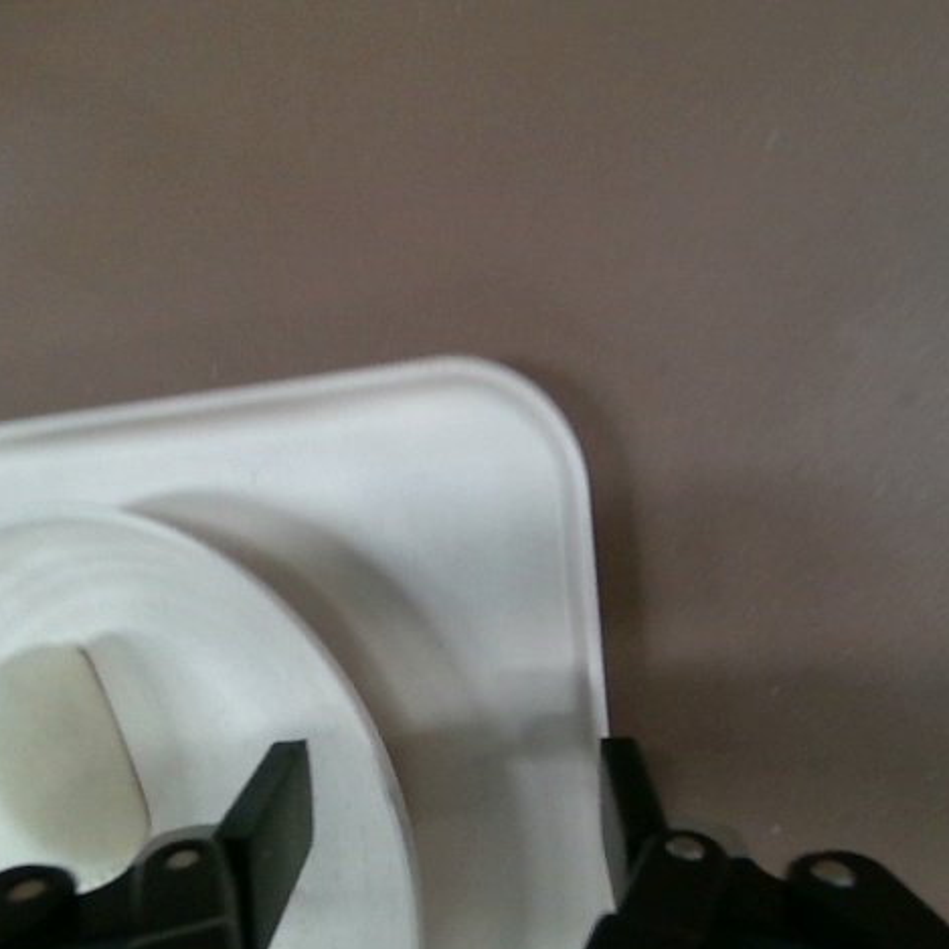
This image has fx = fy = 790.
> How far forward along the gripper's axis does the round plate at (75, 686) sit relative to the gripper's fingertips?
Approximately 5.2 centimetres
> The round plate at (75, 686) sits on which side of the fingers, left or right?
Left
